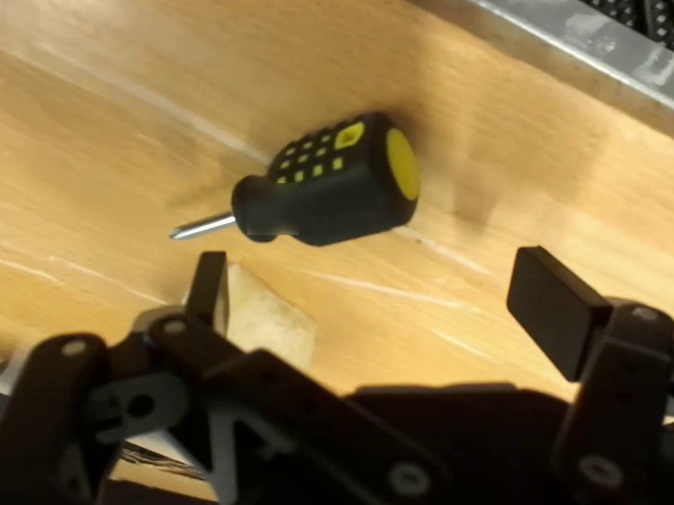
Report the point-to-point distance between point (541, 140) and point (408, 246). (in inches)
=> 2.6
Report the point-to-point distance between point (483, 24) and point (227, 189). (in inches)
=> 4.3
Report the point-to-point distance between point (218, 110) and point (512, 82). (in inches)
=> 3.7
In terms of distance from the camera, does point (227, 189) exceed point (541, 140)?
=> yes
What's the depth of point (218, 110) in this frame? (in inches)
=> 7.0
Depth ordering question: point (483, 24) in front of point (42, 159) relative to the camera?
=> yes
